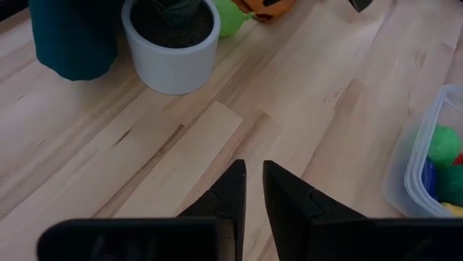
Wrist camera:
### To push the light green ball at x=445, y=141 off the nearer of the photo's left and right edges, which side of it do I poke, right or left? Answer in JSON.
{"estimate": "left"}

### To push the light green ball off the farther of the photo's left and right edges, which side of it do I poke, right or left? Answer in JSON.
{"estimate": "right"}

